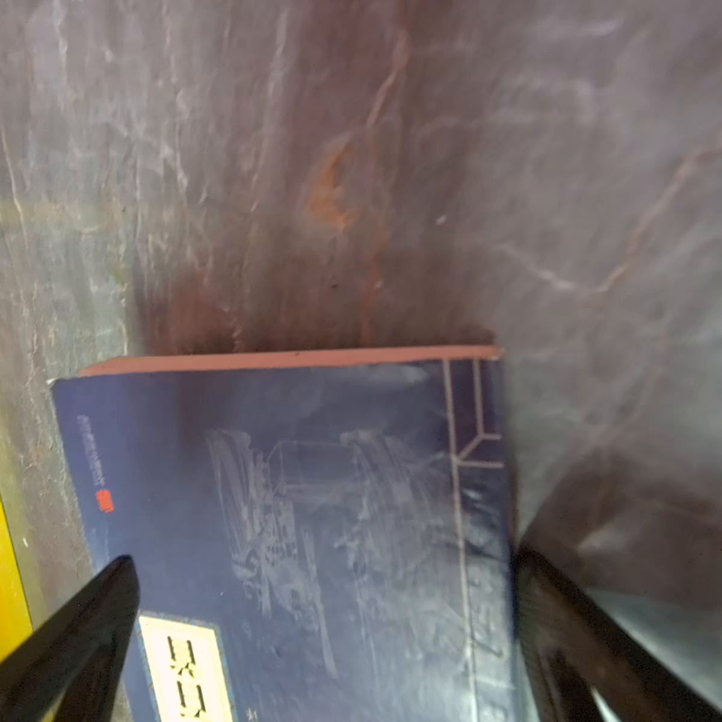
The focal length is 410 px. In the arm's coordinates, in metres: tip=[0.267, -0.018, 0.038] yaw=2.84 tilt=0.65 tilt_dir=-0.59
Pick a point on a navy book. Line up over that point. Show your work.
Navy book: pixel (297, 487)
Where the gripper would land: (334, 559)
Error right in the image ≈ -0.010 m
Error up in the image ≈ 0.016 m
Image right, in the arm's axes = (cos(yaw), sin(yaw)) = (cos(2.84), sin(2.84)) = (-0.955, 0.297)
Image up, in the arm's axes = (-sin(yaw), cos(yaw)) = (-0.297, -0.955)
Move = error right · image right + error up · image up = -0.010 · (-0.955, 0.297) + 0.016 · (-0.297, -0.955) = (0.005, -0.018) m
Goal = tip + move = (0.267, -0.018) + (0.005, -0.018) = (0.272, -0.036) m
Distance to move = √(0.005² + (-0.018)²) = 0.019 m
Lined up to begin with (within 0.02 m)? 0.019 < 0.02, so yes
